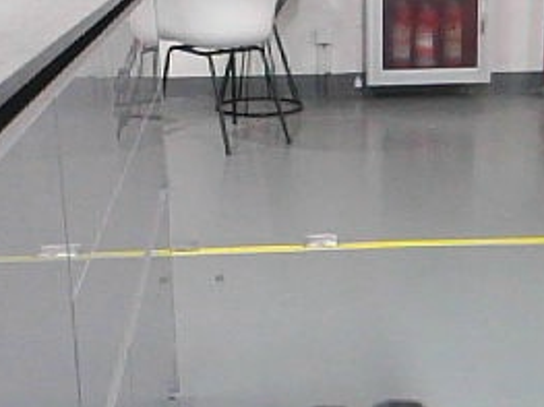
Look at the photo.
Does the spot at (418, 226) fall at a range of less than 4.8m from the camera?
yes
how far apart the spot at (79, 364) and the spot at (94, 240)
0.14m
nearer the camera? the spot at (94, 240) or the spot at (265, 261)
the spot at (94, 240)
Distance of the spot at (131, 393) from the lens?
1.36m
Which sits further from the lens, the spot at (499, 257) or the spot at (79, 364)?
the spot at (499, 257)
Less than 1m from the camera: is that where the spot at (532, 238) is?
no
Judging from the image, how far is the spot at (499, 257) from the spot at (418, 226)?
0.39m
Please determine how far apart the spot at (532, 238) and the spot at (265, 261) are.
0.85m
